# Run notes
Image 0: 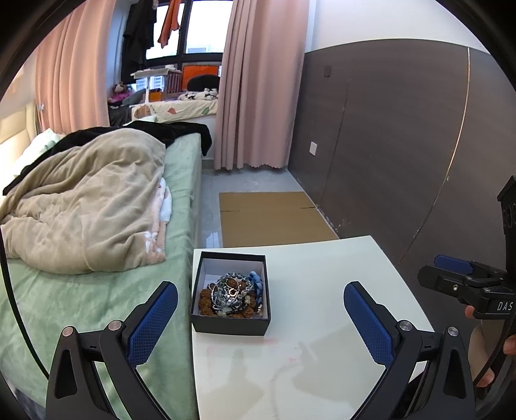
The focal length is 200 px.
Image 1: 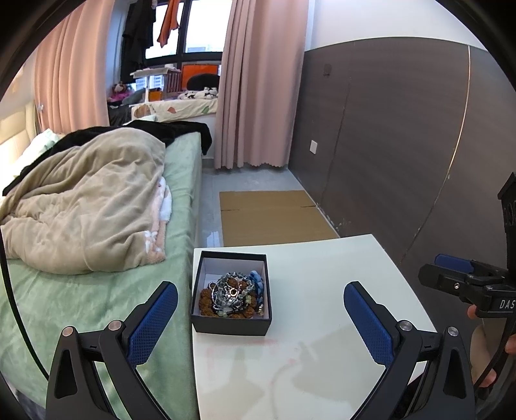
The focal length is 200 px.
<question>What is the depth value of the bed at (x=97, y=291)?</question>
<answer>~0.26 metres</answer>
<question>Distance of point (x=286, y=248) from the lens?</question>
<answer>~0.41 metres</answer>
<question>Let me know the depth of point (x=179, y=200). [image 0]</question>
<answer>~0.54 metres</answer>
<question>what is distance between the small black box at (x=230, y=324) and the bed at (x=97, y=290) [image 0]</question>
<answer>~0.26 metres</answer>
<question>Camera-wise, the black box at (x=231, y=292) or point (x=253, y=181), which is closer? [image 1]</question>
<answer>The black box at (x=231, y=292)</answer>
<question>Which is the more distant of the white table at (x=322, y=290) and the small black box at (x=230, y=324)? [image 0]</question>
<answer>The white table</answer>
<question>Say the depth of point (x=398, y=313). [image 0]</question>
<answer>~0.29 metres</answer>
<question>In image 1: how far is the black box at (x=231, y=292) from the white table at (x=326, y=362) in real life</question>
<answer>~0.18 metres</answer>
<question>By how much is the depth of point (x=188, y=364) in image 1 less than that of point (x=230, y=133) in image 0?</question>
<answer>1.24 metres</answer>
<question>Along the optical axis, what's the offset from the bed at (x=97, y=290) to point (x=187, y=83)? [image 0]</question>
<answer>~1.19 metres</answer>
